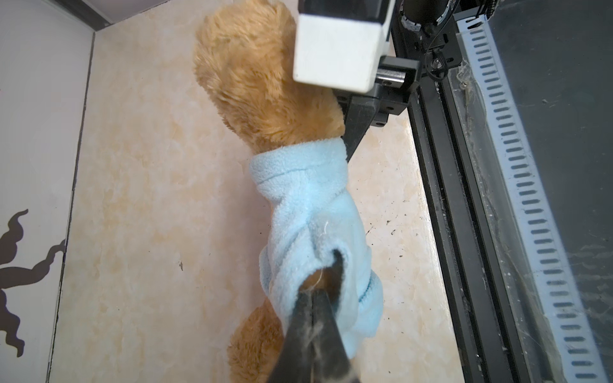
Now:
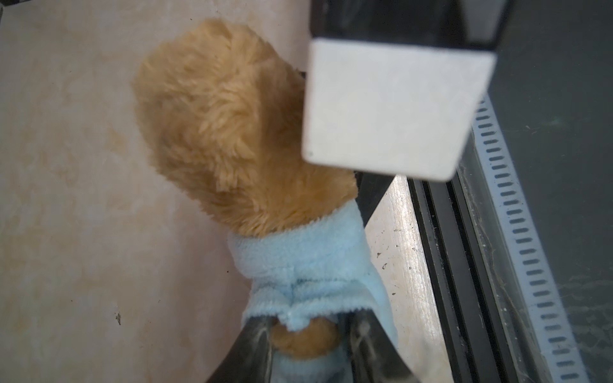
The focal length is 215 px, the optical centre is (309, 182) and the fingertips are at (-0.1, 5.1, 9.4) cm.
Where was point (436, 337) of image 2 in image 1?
[439, 295]
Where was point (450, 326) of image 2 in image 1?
[453, 286]
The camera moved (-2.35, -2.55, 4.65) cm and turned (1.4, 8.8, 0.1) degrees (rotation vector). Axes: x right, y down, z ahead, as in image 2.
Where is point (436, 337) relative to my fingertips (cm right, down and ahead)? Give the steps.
In image 1: (439, 295)
Lens distortion: small
With the camera's turn undone = (439, 295) rotated by (-1.4, -8.8, -0.1) degrees = (399, 293)
Disparity in y = 293 - 337 = -44 px
Pixels from centre = 293 - 182 = 111 px
Depth = (focal length · move down - pixels from centre · move ahead) / disparity = (215 · (-2.55) - 111 · 4.65) / (-44) = (-548.25 - 516.15) / (-44) = -1064.4 / (-44) = 24.2 cm
Right of the camera ≈ 14.3 cm
Down from the camera ≈ 16.5 cm
Offset = (right, down, depth) - fingertips = (14.3, 16.5, 24.2) - (-0.1, 5.1, 9.4) = (14.4, 11.4, 14.8) cm
Between the fingers? no
